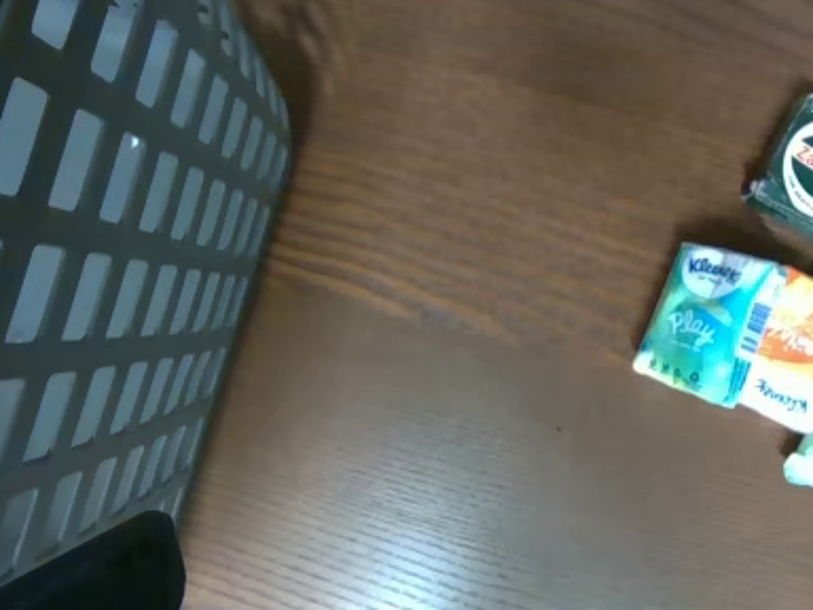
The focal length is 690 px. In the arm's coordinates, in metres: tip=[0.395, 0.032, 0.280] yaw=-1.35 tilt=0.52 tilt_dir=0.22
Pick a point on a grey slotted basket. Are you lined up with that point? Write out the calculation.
Grey slotted basket: pixel (17, 270)
Spot straight below the gripper: (504, 404)
Error right in the picture ≈ -0.121 m
Error up in the picture ≈ 0.048 m
Picture right, in the arm's axes = (cos(yaw), sin(yaw)) = (cos(-1.35), sin(-1.35)) = (0.219, -0.976)
Picture up, in the arm's axes = (-sin(yaw), cos(yaw)) = (0.976, 0.219)
Move = error right × picture right + error up × picture up = -0.121 × (0.219, -0.976) + 0.048 × (0.976, 0.219) = (0.020, 0.129) m
Goal = tip + move = (0.395, 0.032) + (0.020, 0.129) = (0.415, 0.161) m
Length of the move = √(0.020² + 0.129²) = 0.131 m
Lined up (within 0.02 m)? 0.131 ≥ 0.02, so no
